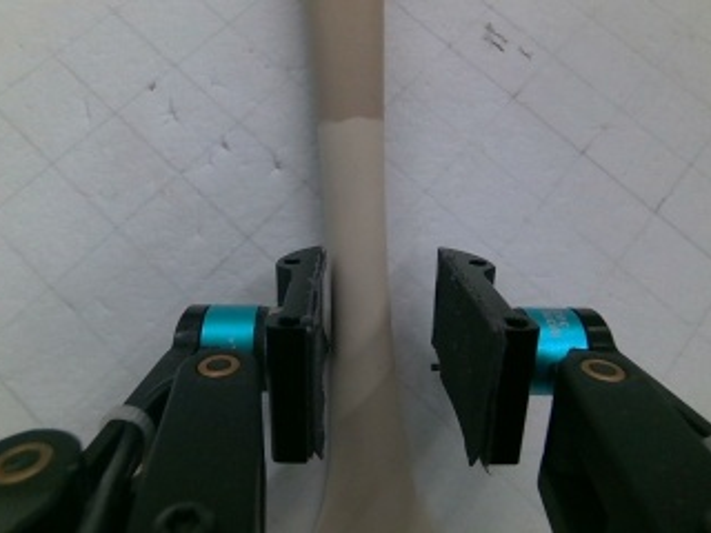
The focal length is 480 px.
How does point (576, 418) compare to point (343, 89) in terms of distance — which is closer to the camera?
point (576, 418)

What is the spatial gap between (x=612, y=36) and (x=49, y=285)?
165 millimetres

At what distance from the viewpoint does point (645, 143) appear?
0.14 metres

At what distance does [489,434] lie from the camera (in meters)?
0.07

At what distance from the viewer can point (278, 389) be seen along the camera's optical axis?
6.8 centimetres

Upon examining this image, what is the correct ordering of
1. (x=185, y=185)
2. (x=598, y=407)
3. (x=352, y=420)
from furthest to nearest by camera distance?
(x=185, y=185)
(x=352, y=420)
(x=598, y=407)

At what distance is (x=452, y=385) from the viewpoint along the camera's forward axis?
0.09 metres

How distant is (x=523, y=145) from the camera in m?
0.13

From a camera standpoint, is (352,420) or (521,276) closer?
(352,420)

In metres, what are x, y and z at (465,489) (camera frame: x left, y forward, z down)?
(-0.024, 0.106, 0.049)

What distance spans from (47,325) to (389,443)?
7.9 cm

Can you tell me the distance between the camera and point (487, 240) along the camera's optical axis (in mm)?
122

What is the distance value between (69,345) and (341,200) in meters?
0.07

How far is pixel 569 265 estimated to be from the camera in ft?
0.40

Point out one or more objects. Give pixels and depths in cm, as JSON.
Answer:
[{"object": "spatula", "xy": [358, 223], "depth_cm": 9.8}]

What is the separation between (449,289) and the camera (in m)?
0.09

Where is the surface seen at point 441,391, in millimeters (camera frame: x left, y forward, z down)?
(-19, 108, 28)

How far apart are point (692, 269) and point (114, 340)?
0.14 m
